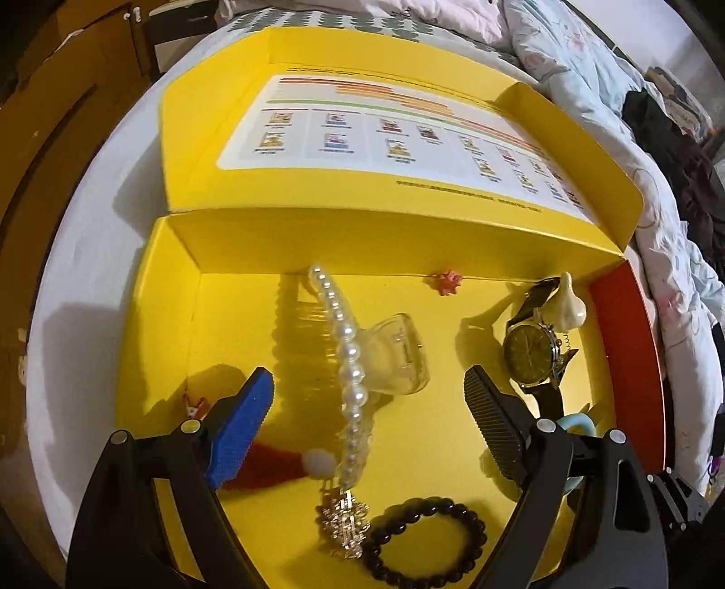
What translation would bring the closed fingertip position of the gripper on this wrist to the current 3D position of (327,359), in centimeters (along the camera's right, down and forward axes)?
(-1.8, -0.2, 1.0)

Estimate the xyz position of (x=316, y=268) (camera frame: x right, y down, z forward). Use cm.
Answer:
(-2.5, -1.4, 14.3)

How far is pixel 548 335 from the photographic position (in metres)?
0.124

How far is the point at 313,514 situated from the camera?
10.6 cm

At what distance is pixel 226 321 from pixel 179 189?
0.074 m

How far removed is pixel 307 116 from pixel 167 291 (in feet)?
0.446

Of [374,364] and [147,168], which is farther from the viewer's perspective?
[147,168]

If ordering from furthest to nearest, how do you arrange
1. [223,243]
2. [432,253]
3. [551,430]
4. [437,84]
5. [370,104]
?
[437,84]
[370,104]
[432,253]
[223,243]
[551,430]

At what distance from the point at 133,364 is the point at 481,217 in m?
0.171

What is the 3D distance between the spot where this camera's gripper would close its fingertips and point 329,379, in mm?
20

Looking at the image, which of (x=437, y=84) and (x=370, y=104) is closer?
(x=370, y=104)

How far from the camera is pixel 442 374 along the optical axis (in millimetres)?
147

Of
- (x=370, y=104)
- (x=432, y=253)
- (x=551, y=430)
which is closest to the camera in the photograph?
(x=551, y=430)

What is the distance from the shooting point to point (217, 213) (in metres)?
0.108

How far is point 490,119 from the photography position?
0.229 m

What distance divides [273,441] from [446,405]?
93 mm

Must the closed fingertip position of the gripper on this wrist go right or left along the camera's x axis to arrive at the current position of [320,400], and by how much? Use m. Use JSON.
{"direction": "left", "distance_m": 0.022}

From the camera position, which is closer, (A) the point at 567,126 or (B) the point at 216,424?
(B) the point at 216,424

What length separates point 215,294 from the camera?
14.4 centimetres

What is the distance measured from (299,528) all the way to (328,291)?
123 millimetres

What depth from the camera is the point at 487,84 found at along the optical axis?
25.8 centimetres

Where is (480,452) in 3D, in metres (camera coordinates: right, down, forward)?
(0.066, 0.089, 0.130)

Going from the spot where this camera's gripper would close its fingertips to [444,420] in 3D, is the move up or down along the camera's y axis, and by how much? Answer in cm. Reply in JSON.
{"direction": "down", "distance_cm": 3.2}

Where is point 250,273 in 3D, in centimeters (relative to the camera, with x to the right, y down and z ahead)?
(-6.5, -1.2, 15.2)

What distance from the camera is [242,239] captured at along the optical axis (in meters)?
0.126

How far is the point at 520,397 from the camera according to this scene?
0.147 meters

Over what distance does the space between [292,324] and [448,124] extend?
19.0cm
